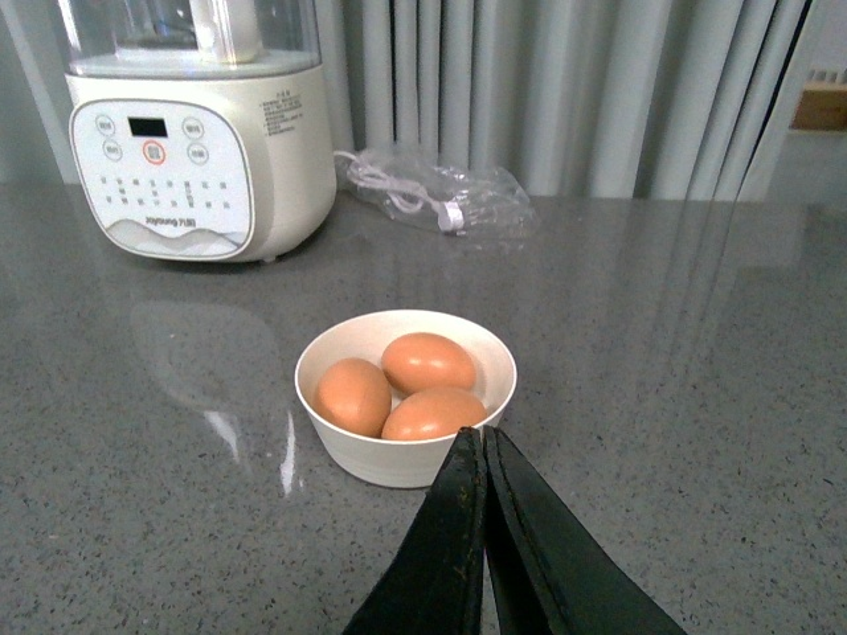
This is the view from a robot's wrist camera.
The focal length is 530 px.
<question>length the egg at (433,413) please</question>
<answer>About 2.0 inches.</answer>
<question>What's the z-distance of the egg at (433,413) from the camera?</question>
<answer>About 10.1 inches.</answer>
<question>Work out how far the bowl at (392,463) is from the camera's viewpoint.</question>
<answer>About 9.8 inches.</answer>
